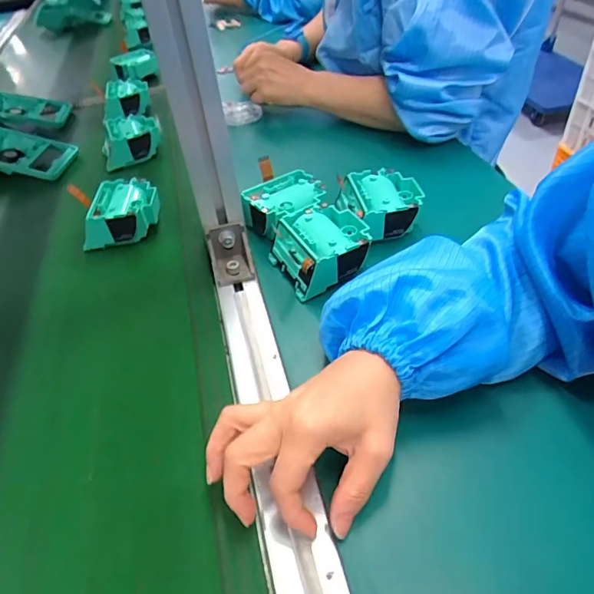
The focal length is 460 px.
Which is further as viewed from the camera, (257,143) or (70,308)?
(257,143)

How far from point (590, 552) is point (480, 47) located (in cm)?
47.1

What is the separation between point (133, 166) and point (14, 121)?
10.15 inches

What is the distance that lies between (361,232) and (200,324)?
162 mm

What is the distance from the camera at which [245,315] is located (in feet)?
1.308

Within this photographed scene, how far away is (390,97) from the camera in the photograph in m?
0.551

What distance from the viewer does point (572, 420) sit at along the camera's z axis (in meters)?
0.308

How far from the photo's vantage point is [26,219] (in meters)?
0.538

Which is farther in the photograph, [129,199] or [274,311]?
[129,199]

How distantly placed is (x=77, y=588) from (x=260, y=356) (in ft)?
0.602

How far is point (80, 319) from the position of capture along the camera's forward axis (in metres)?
0.416

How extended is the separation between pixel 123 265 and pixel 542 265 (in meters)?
0.381

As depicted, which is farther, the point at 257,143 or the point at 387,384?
the point at 257,143

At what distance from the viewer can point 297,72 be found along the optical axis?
25.21 inches

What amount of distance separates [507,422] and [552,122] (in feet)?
7.279

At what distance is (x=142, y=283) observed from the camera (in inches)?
17.95

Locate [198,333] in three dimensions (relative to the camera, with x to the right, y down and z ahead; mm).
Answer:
(-84, 31, 395)

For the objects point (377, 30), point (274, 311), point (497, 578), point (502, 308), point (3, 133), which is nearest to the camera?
point (497, 578)

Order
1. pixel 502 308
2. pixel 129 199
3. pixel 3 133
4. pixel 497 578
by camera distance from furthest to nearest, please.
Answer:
1. pixel 3 133
2. pixel 129 199
3. pixel 502 308
4. pixel 497 578

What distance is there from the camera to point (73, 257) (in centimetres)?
48.4

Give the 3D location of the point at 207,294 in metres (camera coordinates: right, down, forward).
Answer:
(-0.084, -0.003, 0.435)

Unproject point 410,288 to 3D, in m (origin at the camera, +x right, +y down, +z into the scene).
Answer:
(0.074, -0.006, 0.301)

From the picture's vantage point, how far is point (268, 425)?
0.270 meters
